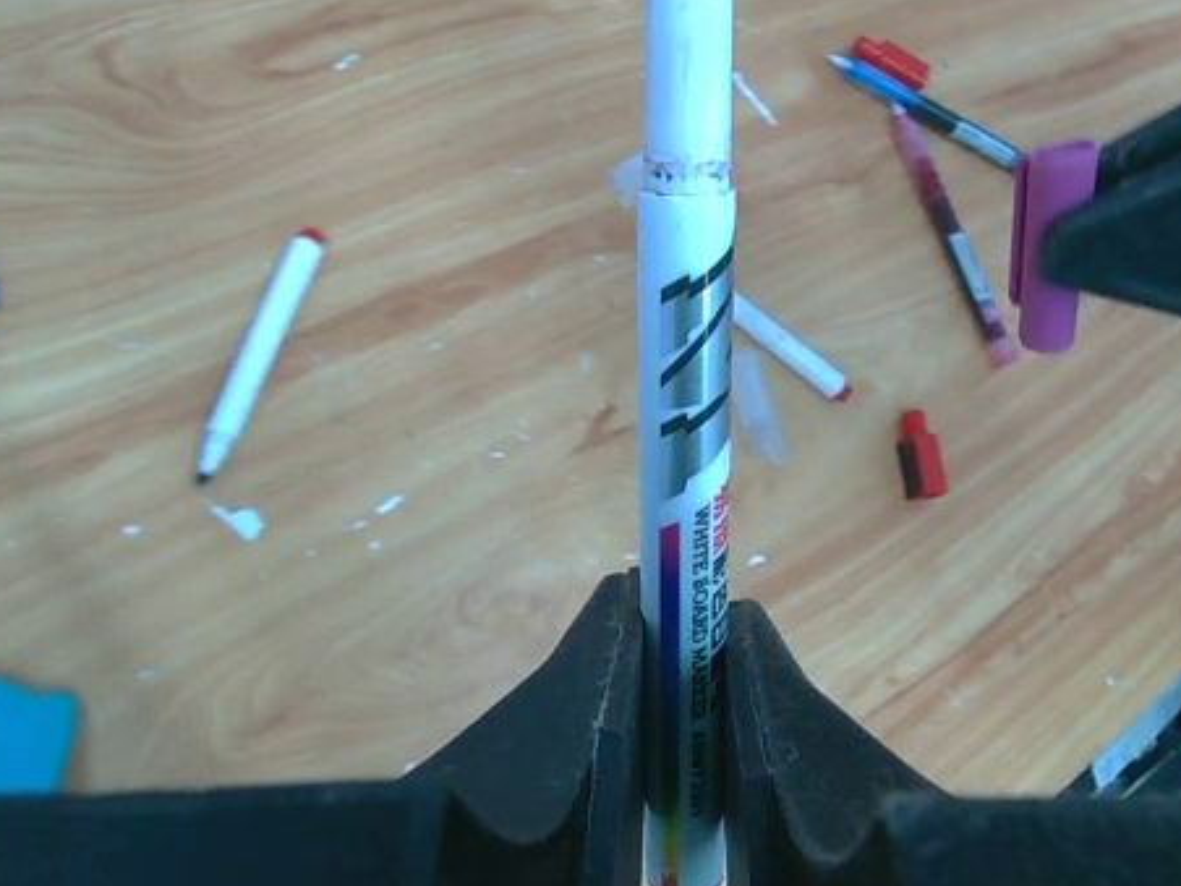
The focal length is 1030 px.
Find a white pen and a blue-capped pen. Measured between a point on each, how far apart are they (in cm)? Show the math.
White pen: pixel (296, 267), depth: about 30.8 cm
Blue-capped pen: pixel (934, 116), depth: about 43.7 cm
Offset across the image: about 24.2 cm
Depth offset = 43.7 - 30.8 = 12.9 cm
Total distance = sqrt(offset across the image^2 + depth offset^2) = sqrt(24.2^2 + 12.9^2) = 27.4 cm
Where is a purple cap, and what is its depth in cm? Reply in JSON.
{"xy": [1056, 176], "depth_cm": 17.7}
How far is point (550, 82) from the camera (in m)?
0.370
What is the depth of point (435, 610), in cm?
30.9
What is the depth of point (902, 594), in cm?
37.9
